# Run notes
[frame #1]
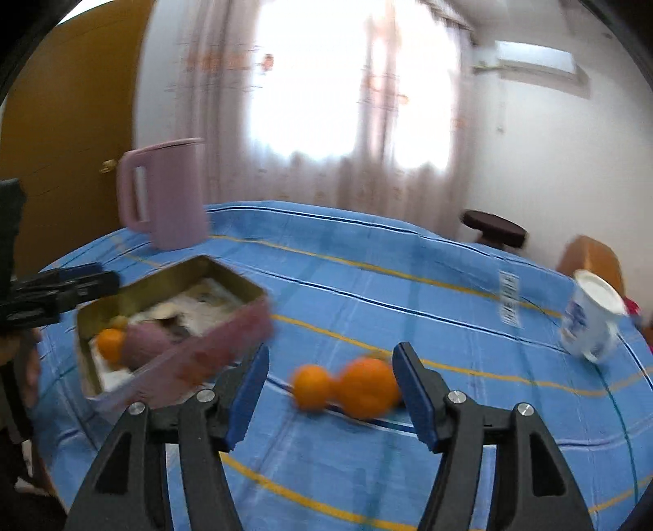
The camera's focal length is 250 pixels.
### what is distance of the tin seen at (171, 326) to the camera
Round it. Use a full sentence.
The tin seen at (171, 326) has a depth from the camera of 21 cm.

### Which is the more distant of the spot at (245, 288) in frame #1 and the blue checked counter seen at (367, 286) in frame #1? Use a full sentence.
In terms of distance to the camera, between the spot at (245, 288) in frame #1 and the blue checked counter seen at (367, 286) in frame #1 the larger belongs to the blue checked counter seen at (367, 286) in frame #1.

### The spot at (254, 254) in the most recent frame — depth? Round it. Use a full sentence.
The range from the camera to the spot at (254, 254) in the most recent frame is 41 cm.

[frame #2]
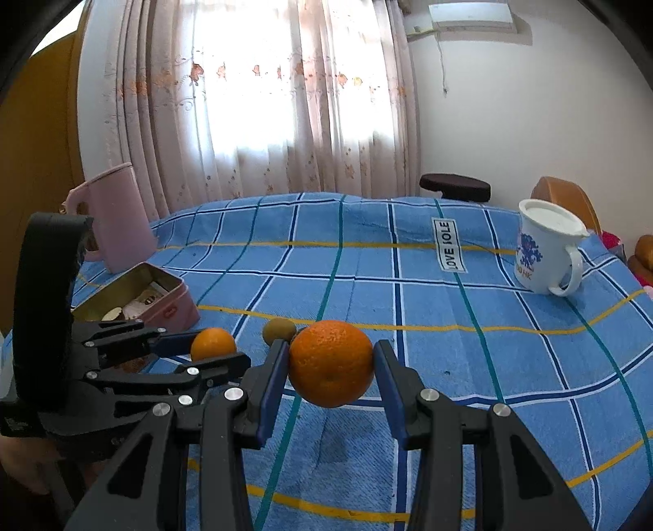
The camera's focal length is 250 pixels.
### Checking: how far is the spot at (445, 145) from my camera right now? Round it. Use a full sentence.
The camera is separated from the spot at (445, 145) by 196 cm.

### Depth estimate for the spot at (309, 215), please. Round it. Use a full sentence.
The distance from the camera to the spot at (309, 215) is 39 cm.

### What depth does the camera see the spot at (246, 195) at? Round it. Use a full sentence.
The camera is separated from the spot at (246, 195) by 123 cm.

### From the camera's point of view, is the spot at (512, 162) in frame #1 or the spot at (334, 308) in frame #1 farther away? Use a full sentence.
Between the spot at (334, 308) in frame #1 and the spot at (512, 162) in frame #1, the more distant from the lens is the spot at (512, 162) in frame #1.

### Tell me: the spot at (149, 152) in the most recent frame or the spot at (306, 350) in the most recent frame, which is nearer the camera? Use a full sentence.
Comparing the spot at (149, 152) in the most recent frame with the spot at (306, 350) in the most recent frame, the nearer to the camera is the spot at (306, 350) in the most recent frame.

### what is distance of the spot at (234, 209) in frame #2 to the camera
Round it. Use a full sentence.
Along the camera's viewing axis, the spot at (234, 209) in frame #2 is 44 cm out.

